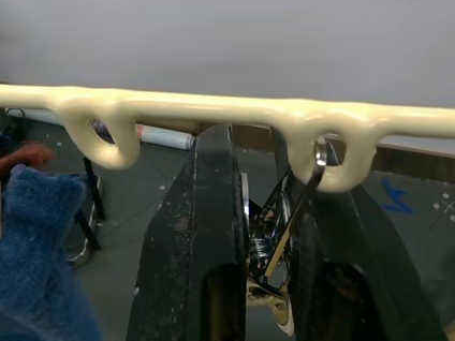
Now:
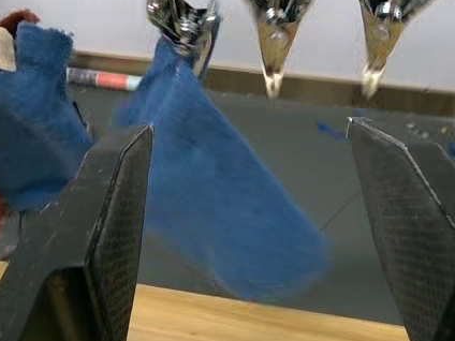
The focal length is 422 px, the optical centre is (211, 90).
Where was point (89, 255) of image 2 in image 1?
on the gripper
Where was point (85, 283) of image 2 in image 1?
on the gripper
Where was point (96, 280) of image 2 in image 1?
on the gripper
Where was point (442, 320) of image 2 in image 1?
on the gripper
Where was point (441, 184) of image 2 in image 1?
on the gripper
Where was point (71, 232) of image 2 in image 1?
on the gripper
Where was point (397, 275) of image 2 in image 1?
on the gripper
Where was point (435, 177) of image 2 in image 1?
on the gripper
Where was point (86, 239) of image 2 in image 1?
on the gripper
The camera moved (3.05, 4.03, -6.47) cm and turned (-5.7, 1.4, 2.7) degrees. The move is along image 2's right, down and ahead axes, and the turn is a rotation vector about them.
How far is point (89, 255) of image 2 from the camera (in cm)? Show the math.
Match in image 1: it moves with the camera, so can't triangulate
Depth by eye ~ 5.9 cm
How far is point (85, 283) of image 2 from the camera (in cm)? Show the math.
Match in image 1: it moves with the camera, so can't triangulate
Depth by eye ~ 5.9 cm
